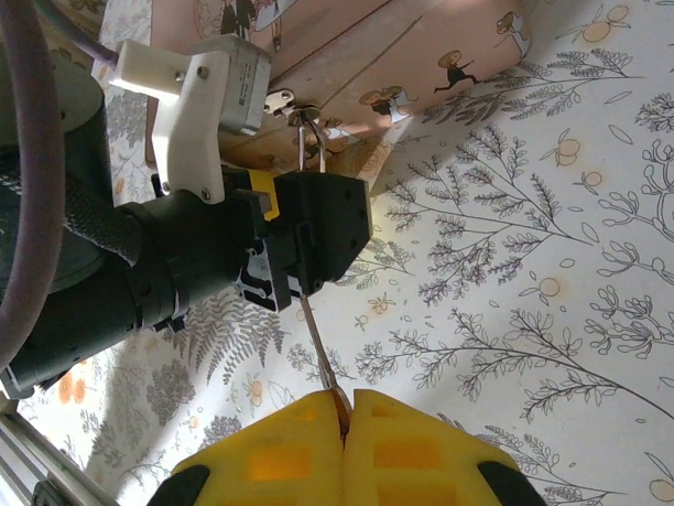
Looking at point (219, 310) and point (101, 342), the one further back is point (219, 310).
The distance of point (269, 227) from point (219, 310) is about 172 mm.
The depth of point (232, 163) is 286 mm.
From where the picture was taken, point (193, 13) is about 294 mm away.
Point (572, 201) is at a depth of 206 mm.
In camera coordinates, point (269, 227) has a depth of 209 mm.
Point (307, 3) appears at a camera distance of 220 mm.
